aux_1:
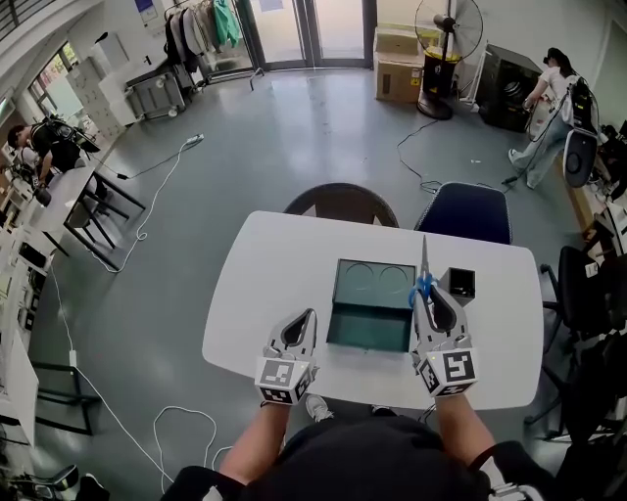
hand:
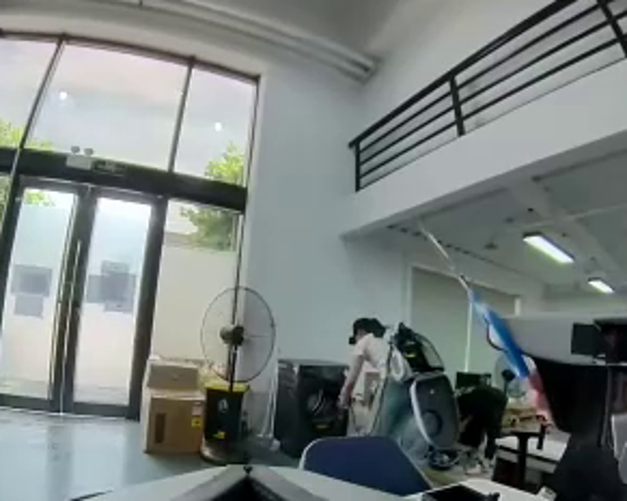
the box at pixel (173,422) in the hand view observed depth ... 2.27 m.
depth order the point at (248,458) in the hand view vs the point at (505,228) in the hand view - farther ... The point at (505,228) in the hand view.
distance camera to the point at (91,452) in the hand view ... 1.78 m.
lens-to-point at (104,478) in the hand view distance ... 1.48 m.
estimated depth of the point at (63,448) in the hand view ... 1.70 m.
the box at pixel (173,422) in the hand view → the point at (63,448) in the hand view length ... 0.93 m.
